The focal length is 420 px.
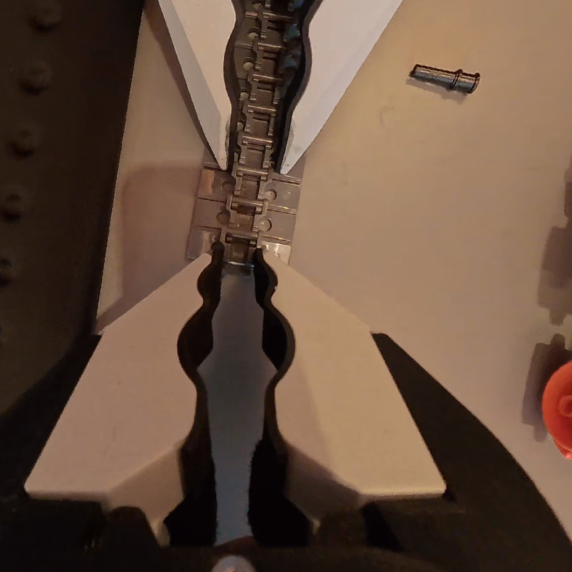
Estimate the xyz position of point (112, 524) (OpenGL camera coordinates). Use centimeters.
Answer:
(-2.5, -3.3, -5.5)

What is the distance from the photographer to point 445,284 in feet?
0.55

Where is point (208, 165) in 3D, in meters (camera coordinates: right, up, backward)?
(-0.031, 0.046, -0.157)

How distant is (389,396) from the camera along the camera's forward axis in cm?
8.2

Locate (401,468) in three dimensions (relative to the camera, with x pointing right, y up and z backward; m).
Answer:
(0.018, -0.029, -0.069)

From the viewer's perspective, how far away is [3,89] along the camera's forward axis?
0.13 m

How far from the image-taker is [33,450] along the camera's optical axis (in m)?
0.06

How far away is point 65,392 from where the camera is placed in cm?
7.4

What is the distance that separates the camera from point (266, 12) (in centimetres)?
16.2

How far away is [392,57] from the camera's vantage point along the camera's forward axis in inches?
6.78

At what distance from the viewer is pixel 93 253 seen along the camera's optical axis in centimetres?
14.3

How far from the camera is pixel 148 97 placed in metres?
0.16

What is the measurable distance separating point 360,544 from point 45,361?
0.12 metres

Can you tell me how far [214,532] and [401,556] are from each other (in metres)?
0.12
